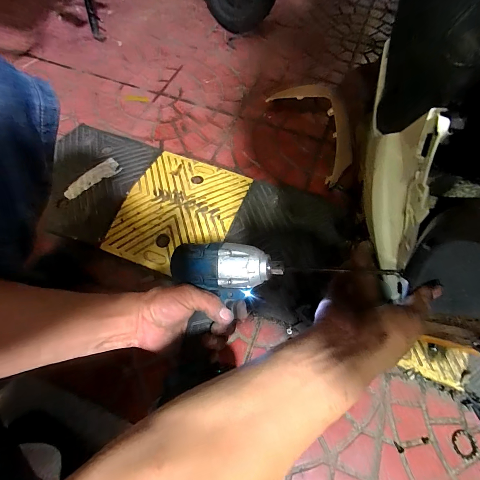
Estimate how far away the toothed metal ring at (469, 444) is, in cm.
47.1
